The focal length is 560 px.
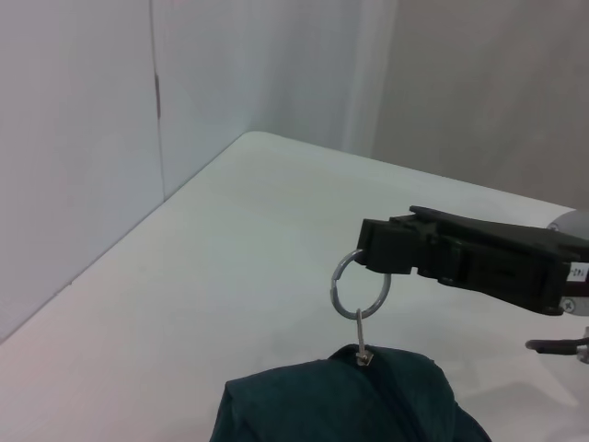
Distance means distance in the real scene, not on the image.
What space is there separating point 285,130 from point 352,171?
0.239 meters

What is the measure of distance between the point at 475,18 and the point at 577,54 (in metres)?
0.258

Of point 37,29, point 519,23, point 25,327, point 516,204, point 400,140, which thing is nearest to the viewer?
point 37,29

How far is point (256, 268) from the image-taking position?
56.5 cm

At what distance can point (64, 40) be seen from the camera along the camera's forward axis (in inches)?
16.50

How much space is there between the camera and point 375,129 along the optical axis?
1568 mm

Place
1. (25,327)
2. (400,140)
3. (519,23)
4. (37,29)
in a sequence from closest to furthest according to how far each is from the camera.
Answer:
(37,29) < (25,327) < (519,23) < (400,140)

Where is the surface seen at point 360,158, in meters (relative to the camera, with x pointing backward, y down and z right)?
(-0.765, -0.089, 0.097)

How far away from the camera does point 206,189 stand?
2.206 feet

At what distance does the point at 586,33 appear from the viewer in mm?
1318

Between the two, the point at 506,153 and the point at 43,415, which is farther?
the point at 506,153

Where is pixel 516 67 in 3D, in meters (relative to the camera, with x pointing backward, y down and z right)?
(-1.392, -0.384, 0.559)

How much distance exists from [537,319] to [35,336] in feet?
1.482

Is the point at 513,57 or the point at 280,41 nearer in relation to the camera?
the point at 280,41

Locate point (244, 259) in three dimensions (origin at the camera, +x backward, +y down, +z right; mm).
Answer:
(-575, 37, -46)

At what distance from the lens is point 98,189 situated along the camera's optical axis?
1.696ft

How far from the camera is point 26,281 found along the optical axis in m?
0.466

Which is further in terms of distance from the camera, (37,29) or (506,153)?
(506,153)

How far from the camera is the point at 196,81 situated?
0.618m

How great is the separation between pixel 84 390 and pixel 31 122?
206 millimetres

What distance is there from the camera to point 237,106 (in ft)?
2.426

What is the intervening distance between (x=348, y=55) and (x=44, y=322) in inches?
33.23

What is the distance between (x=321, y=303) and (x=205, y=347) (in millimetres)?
119
